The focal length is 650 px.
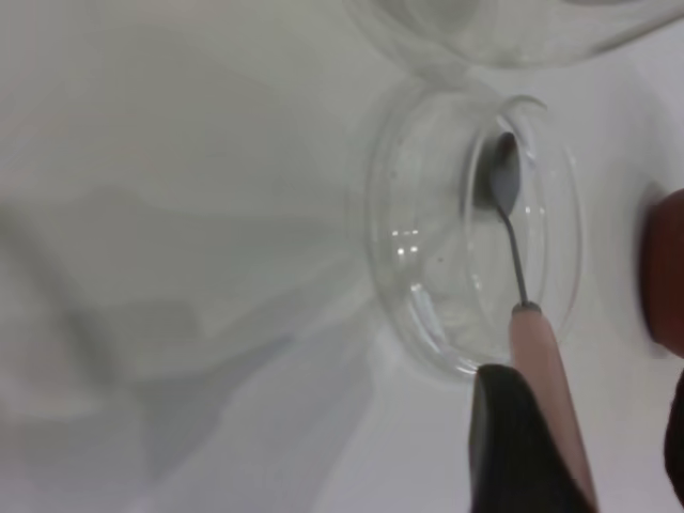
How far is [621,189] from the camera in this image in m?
0.32

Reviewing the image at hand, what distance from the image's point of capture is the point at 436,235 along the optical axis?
20.1 cm

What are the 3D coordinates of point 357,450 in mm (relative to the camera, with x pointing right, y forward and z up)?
(2, 172, -49)

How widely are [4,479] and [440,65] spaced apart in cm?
16.1

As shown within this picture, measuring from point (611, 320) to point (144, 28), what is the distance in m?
0.25

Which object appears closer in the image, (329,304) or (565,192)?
(329,304)

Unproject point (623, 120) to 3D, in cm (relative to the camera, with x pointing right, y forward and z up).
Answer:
(13.4, 32.3, 7.0)

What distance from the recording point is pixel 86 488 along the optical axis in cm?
11.8

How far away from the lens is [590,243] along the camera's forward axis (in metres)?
0.29

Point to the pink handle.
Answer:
(550, 374)

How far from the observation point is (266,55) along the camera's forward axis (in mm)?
153

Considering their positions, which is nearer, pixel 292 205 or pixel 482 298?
pixel 292 205

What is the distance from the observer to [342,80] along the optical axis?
0.17 m

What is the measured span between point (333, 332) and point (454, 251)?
0.195 ft

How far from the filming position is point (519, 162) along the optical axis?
0.24m

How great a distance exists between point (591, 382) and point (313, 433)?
169 mm

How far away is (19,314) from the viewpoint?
110 mm

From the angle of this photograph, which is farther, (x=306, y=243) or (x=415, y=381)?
(x=415, y=381)
